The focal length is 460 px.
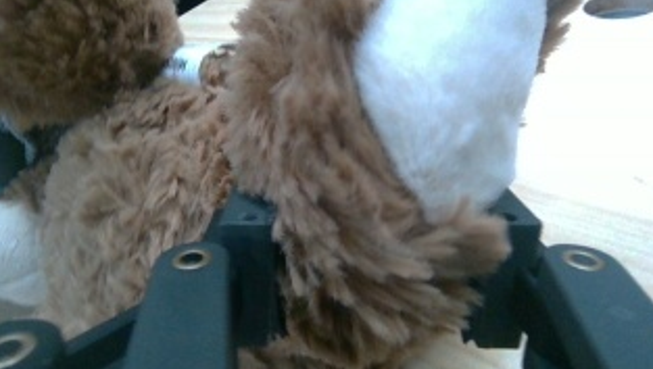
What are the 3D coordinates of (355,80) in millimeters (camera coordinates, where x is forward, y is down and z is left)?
(73, -17, -5)

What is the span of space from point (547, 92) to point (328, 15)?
0.791ft

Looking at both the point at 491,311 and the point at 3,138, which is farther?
the point at 3,138

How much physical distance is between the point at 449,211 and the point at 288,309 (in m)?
0.033

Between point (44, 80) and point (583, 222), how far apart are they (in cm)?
21.1

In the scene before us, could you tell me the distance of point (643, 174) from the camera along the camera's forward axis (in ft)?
0.675

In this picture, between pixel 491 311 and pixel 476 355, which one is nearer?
pixel 491 311

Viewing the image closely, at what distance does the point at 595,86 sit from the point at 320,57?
0.249m

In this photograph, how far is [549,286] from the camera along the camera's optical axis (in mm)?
66

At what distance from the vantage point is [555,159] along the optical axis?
0.229 m

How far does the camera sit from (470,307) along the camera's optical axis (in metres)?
0.079

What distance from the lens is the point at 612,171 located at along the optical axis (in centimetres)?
21.2

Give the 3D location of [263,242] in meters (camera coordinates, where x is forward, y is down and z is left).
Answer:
(0.078, 0.010, 0.011)

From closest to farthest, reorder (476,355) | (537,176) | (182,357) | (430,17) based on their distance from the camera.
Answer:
(182,357), (430,17), (476,355), (537,176)

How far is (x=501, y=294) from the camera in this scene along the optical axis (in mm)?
77

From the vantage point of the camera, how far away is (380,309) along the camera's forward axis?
0.256 ft

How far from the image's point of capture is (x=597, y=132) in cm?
23.4

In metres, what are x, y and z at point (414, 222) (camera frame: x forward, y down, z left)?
(0.075, 0.006, -0.014)

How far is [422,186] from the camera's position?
75mm

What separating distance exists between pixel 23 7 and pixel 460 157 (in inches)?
4.80

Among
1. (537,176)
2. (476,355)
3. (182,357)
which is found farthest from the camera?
(537,176)

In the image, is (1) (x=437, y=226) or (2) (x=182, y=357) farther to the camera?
(1) (x=437, y=226)
